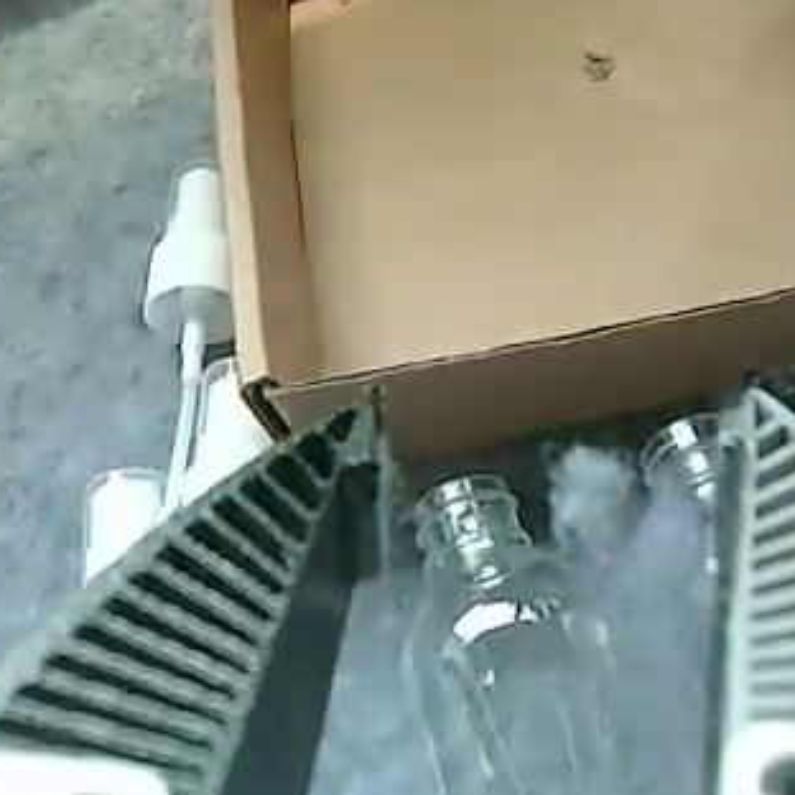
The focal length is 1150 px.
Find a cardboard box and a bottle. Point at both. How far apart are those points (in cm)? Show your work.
Cardboard box: at (592, 133), depth: about 26.9 cm
Bottle: at (505, 668), depth: about 20.9 cm
Difference across the image: about 10.7 cm
Depth difference = 26.9 - 20.9 = 6.0 cm
Total distance = sqrt(difference across the image^2 + depth difference^2) = sqrt(10.7^2 + 6.0^2) = 12.3 cm
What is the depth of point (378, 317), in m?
0.252
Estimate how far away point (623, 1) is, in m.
0.290
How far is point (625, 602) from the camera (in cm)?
21.0
